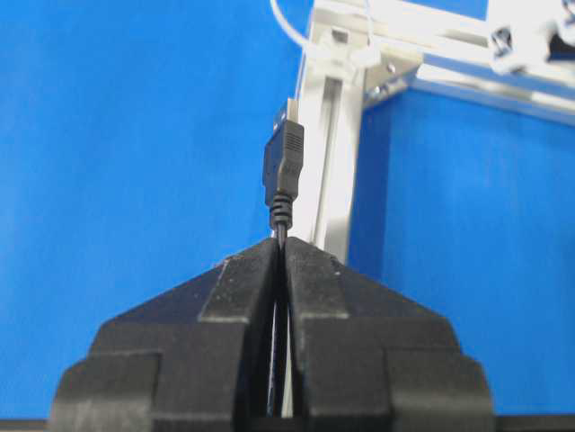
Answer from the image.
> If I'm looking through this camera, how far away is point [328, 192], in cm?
24.5 cm.
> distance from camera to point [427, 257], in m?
0.268 m.
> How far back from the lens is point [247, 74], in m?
0.298 m.
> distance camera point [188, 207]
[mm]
259 mm.
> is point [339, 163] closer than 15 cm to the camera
No.
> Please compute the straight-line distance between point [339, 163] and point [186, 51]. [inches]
4.2 in.
